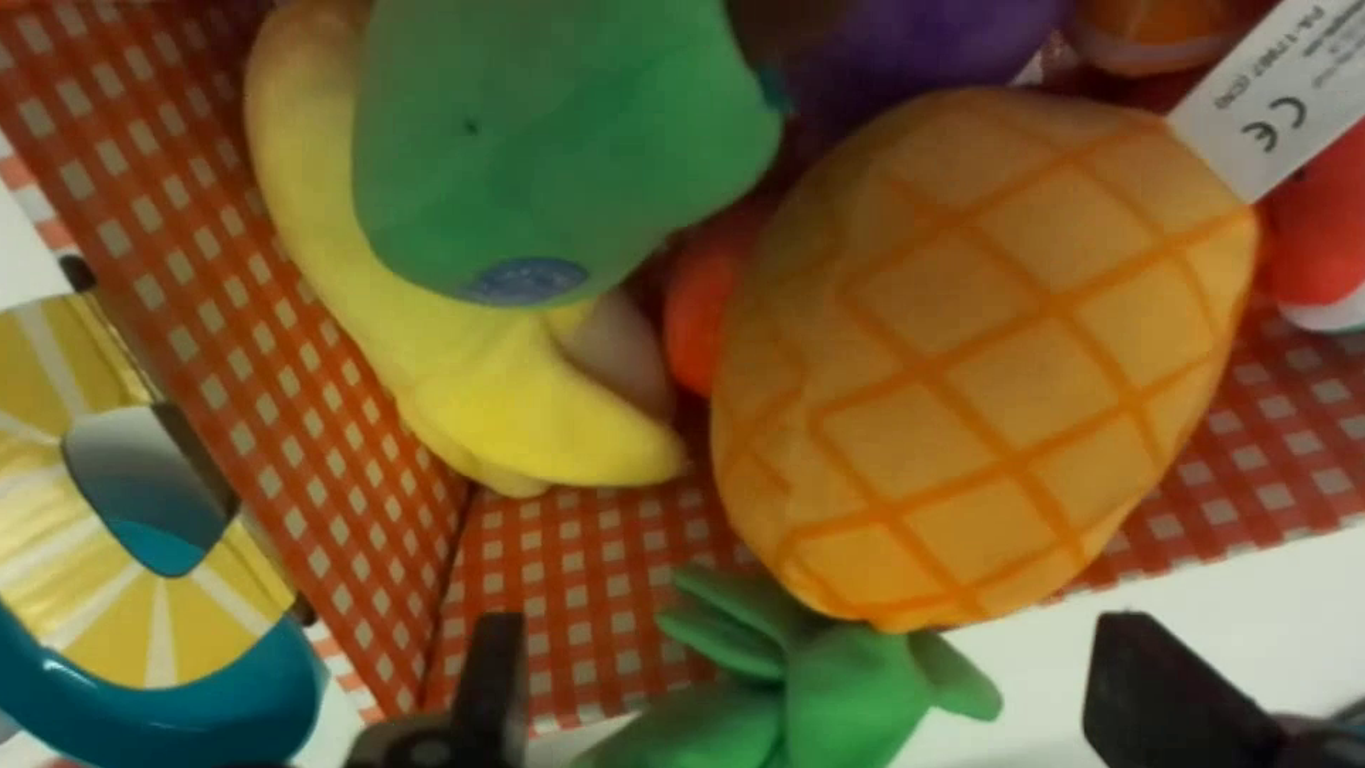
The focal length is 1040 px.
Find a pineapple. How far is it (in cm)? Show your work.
Pixel: (980, 356)
Edge pixels: (774, 576), (1161, 116)
Size in the image = √((1161 - 774)² + (576 - 116)²) = 601 px
Real size ≈ 9.6 cm
Depth = focal length · real size / size in the image = 1040 · 9.6 / 601 = 16.6 cm
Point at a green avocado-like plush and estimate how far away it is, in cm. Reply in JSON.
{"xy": [553, 142], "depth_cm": 15.1}
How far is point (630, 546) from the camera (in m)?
0.257
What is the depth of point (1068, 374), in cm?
15.7
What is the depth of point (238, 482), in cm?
20.1
